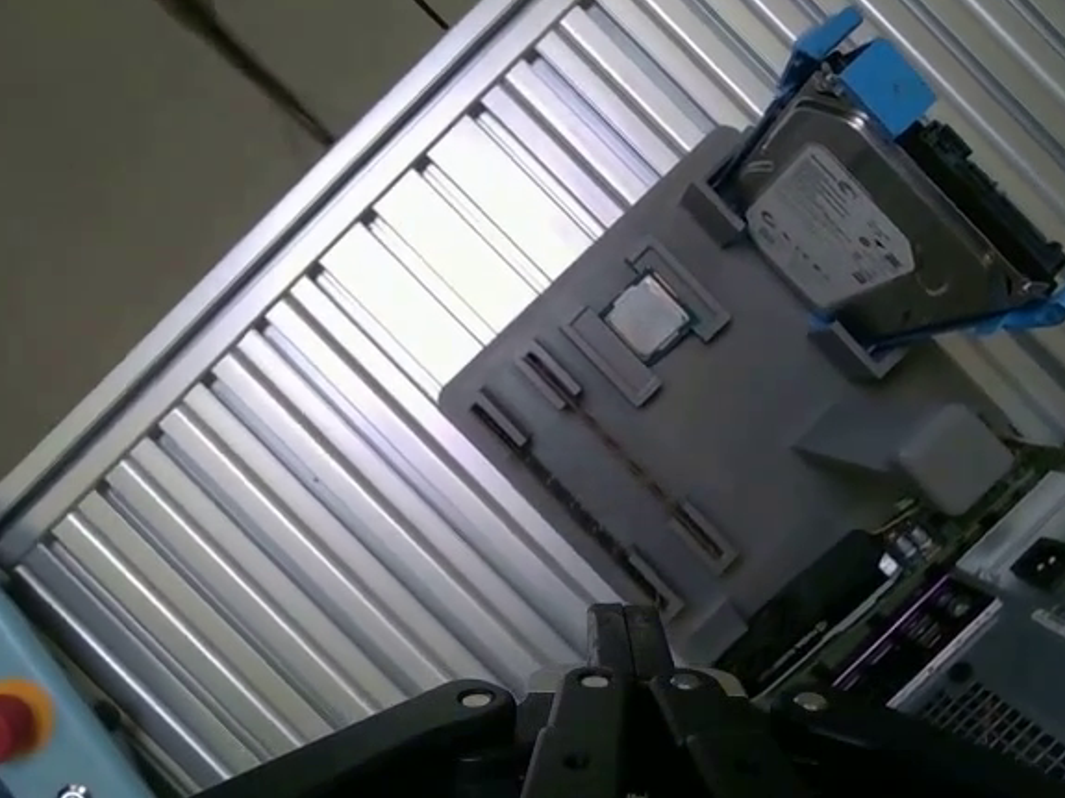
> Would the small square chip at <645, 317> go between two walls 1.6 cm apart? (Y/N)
N
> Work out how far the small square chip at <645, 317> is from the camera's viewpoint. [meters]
0.362 m
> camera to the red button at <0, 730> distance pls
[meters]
0.326 m
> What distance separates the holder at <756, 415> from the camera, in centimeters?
37.1 cm
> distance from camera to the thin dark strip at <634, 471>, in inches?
14.6 in
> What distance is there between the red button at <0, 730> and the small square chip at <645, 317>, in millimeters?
351 mm
